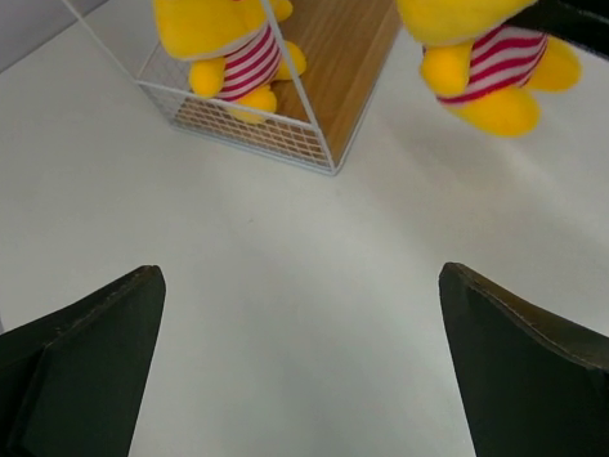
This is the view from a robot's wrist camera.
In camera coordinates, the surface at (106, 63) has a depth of 23.9 inches.
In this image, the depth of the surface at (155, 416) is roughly 16.9 inches.
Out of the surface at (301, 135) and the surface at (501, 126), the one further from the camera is the surface at (301, 135).
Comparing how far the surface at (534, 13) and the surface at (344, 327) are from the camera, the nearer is the surface at (534, 13).
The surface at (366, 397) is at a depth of 15.6 inches.
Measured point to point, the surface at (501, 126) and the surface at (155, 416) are 14.1 inches apart.
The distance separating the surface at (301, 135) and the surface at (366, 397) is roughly 9.2 inches.
